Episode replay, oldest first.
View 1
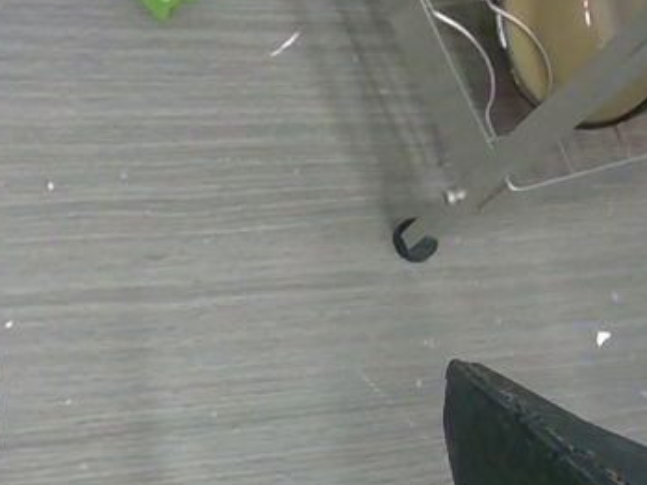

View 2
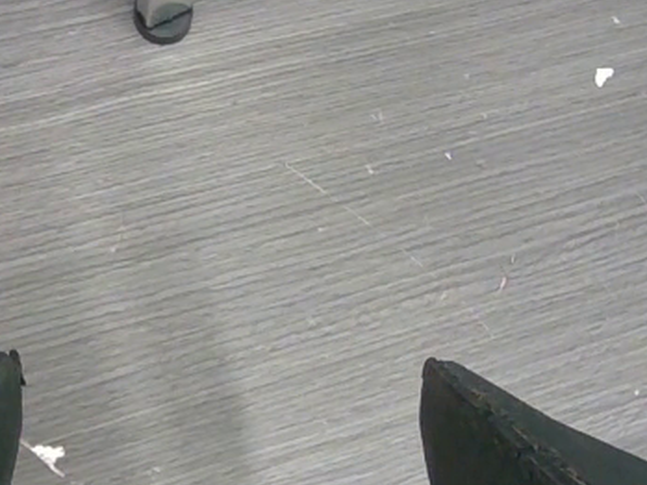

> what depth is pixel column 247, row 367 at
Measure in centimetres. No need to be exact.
30
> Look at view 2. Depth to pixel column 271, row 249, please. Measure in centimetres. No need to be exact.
31
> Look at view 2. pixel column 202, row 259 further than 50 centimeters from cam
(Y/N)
N.
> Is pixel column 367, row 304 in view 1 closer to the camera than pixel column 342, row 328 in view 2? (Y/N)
N.
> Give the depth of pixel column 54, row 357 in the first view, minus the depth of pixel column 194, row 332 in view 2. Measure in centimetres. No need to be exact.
6
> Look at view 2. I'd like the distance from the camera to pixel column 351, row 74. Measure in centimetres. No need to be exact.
33
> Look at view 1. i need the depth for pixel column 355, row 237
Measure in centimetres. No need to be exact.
43
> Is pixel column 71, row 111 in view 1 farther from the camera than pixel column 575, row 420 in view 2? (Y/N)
Y.
